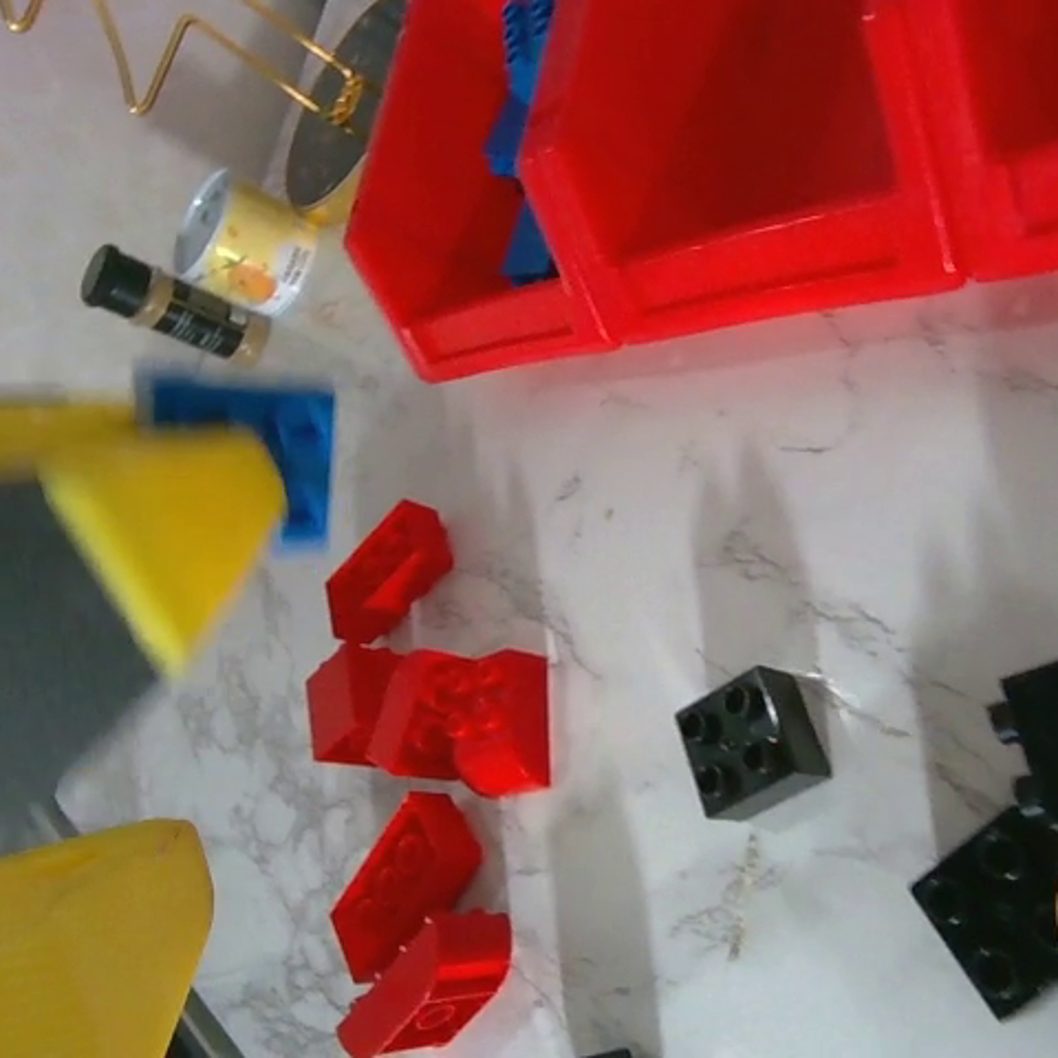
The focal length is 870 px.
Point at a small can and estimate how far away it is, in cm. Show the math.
Location: (245, 247)
Endpoints: (186, 216), (307, 276)
Size in pixels = sqrt((307 - 186)^2 + (276 - 216)^2) = 135 px
Physical size: about 9.0 cm
Distance from the camera = focal length * physical size / size in pixels = 870 * 9.0 / 135 = 58.0 cm
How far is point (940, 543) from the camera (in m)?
0.232
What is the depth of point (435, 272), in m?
0.374
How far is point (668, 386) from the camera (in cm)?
31.7
